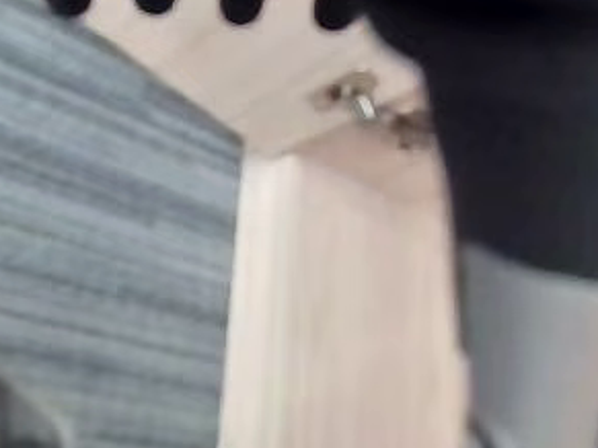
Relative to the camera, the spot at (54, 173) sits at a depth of 18 inches.
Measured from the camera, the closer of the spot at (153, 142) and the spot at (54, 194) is the spot at (54, 194).
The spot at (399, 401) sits 22 inches from the camera.
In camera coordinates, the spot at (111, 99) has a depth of 20 inches.
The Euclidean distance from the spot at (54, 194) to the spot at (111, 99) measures 4 inches.
